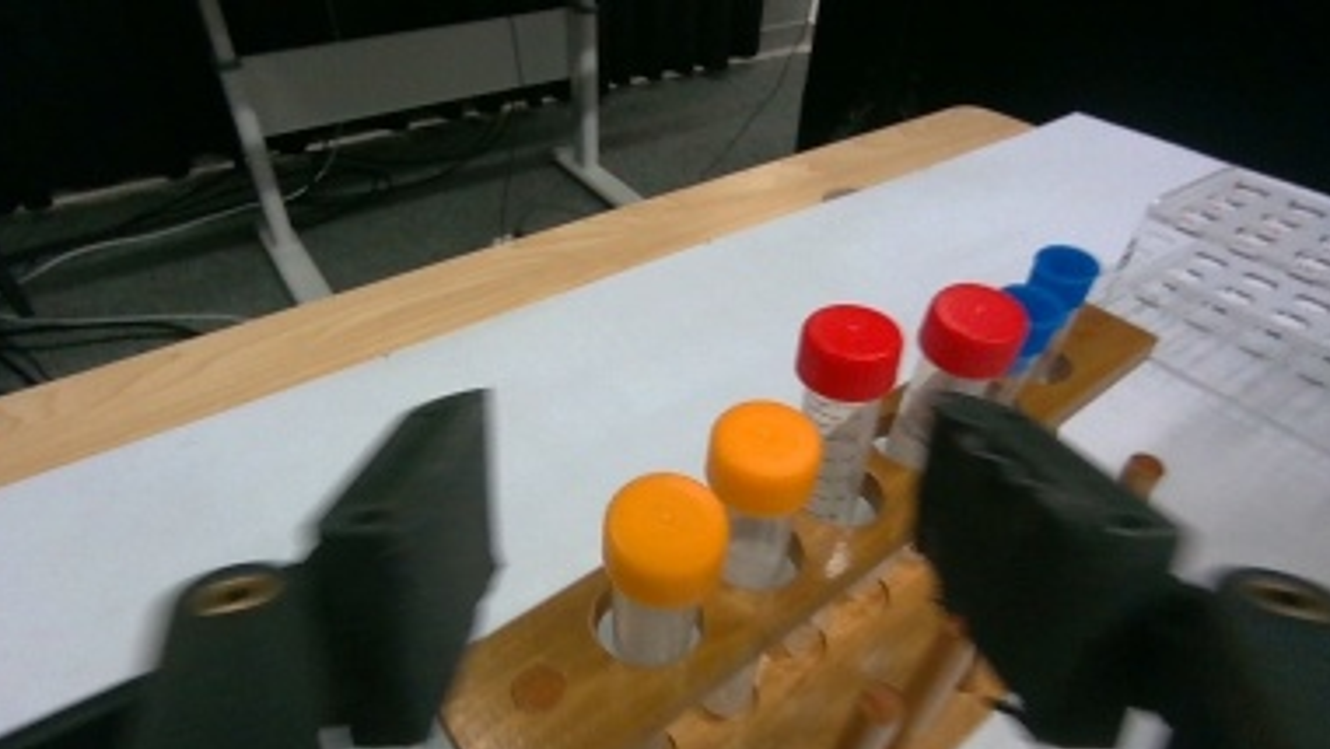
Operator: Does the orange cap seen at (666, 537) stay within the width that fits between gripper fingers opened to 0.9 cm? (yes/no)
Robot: no
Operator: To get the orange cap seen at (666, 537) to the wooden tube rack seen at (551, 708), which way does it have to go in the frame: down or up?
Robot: down
